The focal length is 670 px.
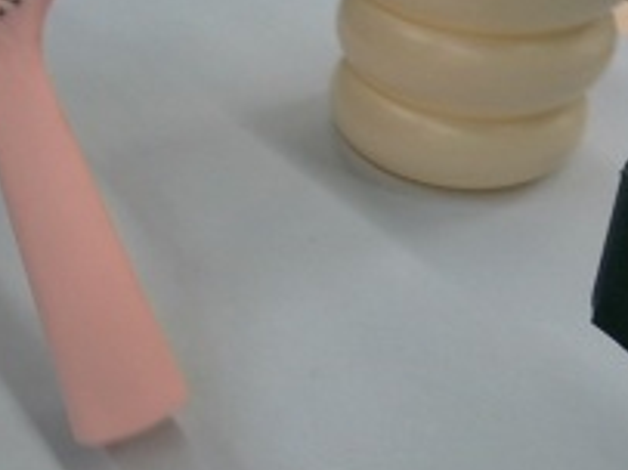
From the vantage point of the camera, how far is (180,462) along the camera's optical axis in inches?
6.96

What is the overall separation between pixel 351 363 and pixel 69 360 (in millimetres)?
84

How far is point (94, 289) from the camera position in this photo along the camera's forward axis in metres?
0.163

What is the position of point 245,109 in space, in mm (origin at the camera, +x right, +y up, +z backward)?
(-32, 58, -309)

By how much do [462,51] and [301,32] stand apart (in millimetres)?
160

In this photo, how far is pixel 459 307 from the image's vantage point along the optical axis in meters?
0.228

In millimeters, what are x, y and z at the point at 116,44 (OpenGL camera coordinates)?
(-107, 103, -349)

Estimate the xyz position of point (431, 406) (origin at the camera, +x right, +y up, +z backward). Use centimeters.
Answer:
(3.2, -4.8, -19.8)

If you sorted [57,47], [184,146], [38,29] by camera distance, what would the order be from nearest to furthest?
[38,29]
[184,146]
[57,47]

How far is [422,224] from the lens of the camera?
0.844ft

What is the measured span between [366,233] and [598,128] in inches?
5.28

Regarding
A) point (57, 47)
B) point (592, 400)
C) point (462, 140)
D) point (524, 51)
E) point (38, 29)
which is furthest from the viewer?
point (57, 47)

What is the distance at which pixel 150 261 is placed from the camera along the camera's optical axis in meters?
0.230

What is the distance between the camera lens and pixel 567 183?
283 mm

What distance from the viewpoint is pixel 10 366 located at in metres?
0.193

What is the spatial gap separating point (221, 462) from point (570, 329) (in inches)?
4.63

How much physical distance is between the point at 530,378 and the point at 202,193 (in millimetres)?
131

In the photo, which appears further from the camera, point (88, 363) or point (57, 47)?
point (57, 47)

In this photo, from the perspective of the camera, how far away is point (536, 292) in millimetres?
236

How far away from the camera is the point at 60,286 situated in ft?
0.530

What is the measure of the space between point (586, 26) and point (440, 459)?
0.150 meters

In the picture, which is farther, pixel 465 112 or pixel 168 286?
pixel 465 112
